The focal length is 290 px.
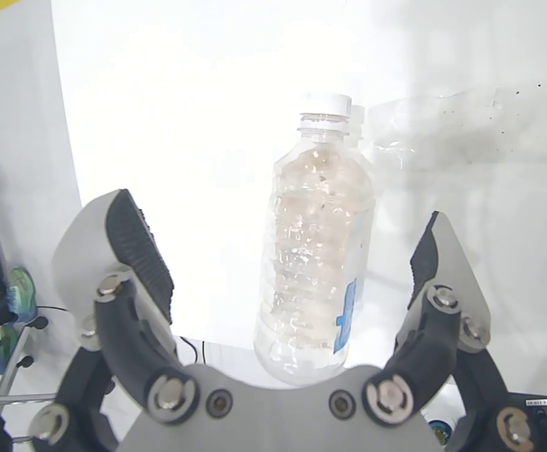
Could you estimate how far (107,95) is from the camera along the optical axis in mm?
251

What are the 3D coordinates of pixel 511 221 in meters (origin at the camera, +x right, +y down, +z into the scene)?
(0.153, -0.002, 0.176)

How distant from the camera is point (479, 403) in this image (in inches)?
2.73

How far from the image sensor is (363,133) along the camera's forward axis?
19.1cm

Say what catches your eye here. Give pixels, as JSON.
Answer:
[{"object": "clear plastic bottle", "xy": [317, 240]}, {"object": "clear plastic wrapper", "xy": [480, 132]}]

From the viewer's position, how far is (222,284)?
26.3 centimetres

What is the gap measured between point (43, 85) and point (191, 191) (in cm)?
127.7

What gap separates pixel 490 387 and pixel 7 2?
1746 millimetres

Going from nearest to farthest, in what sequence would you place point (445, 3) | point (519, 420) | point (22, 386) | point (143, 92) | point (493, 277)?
point (519, 420) → point (445, 3) → point (493, 277) → point (143, 92) → point (22, 386)

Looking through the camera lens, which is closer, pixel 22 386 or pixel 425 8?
pixel 425 8

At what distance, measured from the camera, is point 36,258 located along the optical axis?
1366 millimetres

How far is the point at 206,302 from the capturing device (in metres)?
0.274

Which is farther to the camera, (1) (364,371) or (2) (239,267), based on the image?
(2) (239,267)

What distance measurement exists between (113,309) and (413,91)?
19.4 centimetres

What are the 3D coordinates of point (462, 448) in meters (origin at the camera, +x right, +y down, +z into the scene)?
(0.043, 0.050, 0.064)

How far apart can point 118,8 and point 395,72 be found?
0.231 meters

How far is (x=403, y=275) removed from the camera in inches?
8.20

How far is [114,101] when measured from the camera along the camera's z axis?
0.819 ft
